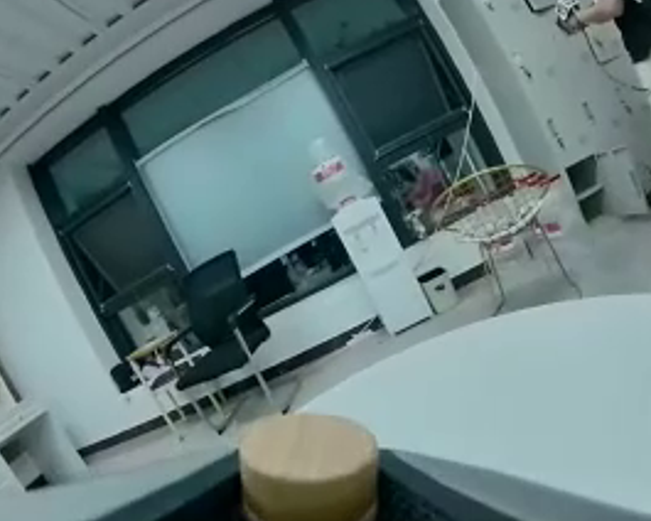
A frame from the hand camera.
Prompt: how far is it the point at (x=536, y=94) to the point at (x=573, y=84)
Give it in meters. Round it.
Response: 0.27 meters

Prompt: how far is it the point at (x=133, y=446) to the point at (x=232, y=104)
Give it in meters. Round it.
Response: 2.79 meters

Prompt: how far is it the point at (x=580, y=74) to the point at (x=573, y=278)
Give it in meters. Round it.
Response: 1.24 meters

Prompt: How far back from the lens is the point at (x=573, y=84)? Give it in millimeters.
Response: 1863 millimeters

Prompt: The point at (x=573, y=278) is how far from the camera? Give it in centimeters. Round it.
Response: 170 centimeters

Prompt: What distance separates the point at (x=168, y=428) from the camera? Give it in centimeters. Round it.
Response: 257 centimeters

